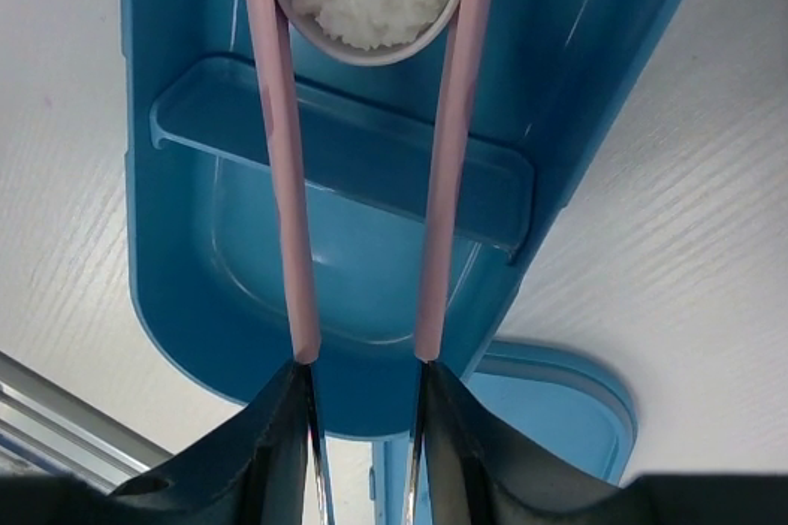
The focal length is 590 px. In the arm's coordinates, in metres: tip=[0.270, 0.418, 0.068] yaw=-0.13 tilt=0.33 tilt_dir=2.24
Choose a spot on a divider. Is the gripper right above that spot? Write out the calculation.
Divider: pixel (338, 153)
Going straight down, the gripper lands at: (408, 255)
Error right in the image ≈ -0.015 m
Error up in the image ≈ 0.042 m
Image right, in the arm's axes = (cos(yaw), sin(yaw)) = (cos(-0.13), sin(-0.13)) = (0.992, -0.130)
Image up, in the arm's axes = (-sin(yaw), cos(yaw)) = (0.130, 0.992)
Move = error right * image right + error up * image up = -0.015 * (0.992, -0.130) + 0.042 * (0.130, 0.992) = (-0.009, 0.044) m
Target = tip + move = (0.270, 0.418) + (-0.009, 0.044) = (0.261, 0.462) m
Length of the move = sqrt((-0.009)^2 + 0.044^2) = 0.045 m
Lined up (within 0.02 m)? 0.045 >= 0.02, so no
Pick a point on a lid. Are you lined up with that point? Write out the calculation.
Lid: pixel (549, 404)
Going straight down, the gripper lands at: (408, 255)
Error right in the image ≈ 0.055 m
Error up in the image ≈ -0.055 m
Image right, in the arm's axes = (cos(yaw), sin(yaw)) = (cos(-0.13), sin(-0.13)) = (0.992, -0.130)
Image up, in the arm's axes = (-sin(yaw), cos(yaw)) = (0.130, 0.992)
Move = error right * image right + error up * image up = 0.055 * (0.992, -0.130) + (-0.055) * (0.130, 0.992) = (0.047, -0.062) m
Target = tip + move = (0.270, 0.418) + (0.047, -0.062) = (0.317, 0.356) m
Length of the move = sqrt(0.047^2 + (-0.062)^2) = 0.078 m
Lined up (within 0.02 m)? 0.078 >= 0.02, so no
